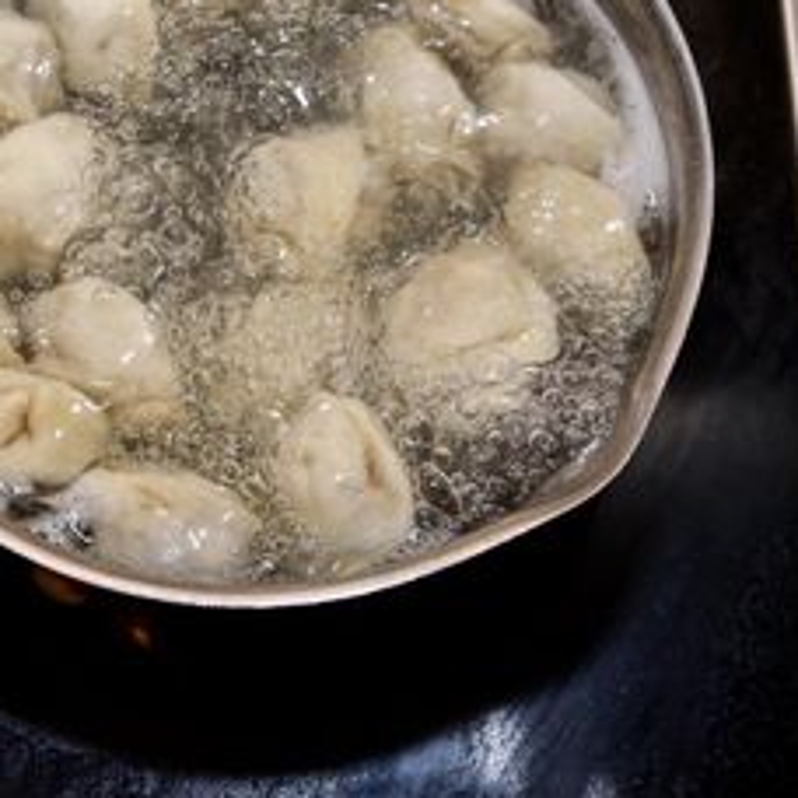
Input: what is distance of the surface at (642, 271) to the camera
No need to be exact.
Output: 22 inches
Input: what is distance of the dumpling @ (166, 523) to the camera
No need to be exact.
Output: 21 inches
Input: what is distance of the surface at (71, 211) to the camera
No need to be exact.
Output: 22 inches
Input: what is distance of the surface at (197, 15) to the camera
No need to be exact.
Output: 23 inches
Input: what is distance of the surface at (652, 36) to the camera
No need to be exact.
Output: 23 inches
